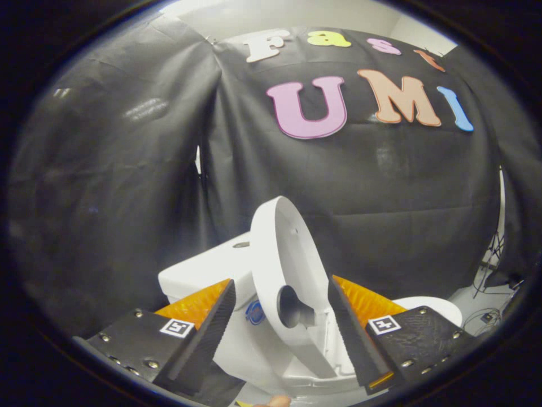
Distance of the point at (132, 244) from the lens (meters)? Answer: The depth is 0.423 meters.
Check whether the distance from the camera to the point at (380, 167) exceeds 0.37 meters. (yes/no) Answer: Yes
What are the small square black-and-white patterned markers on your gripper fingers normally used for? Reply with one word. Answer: Tracking
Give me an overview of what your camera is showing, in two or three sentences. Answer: My two gripper fingers, with orange parts and black edges, reach in from the bottom on either side of a white object with an upright rounded piece and a dark round knob-like part. Behind it hangs a black cloth backdrop with large colourful letters on it. Some cables lie on the light floor at the right.
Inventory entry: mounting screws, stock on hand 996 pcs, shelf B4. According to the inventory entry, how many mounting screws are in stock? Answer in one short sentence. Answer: There are 996 pcs of mounting screws in stock.
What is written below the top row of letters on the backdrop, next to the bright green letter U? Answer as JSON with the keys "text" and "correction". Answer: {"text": "UMI", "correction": "The letter U is pinkish purple, not bright green."}
How far off is the point at (337, 78) from whoever took this picture (meters)? Answer: Estimated at 0.565 meters.
what is distance of the black cloth booth wall at (397, 186) to the camera
Use meters. Answer: About 0.557 meters.
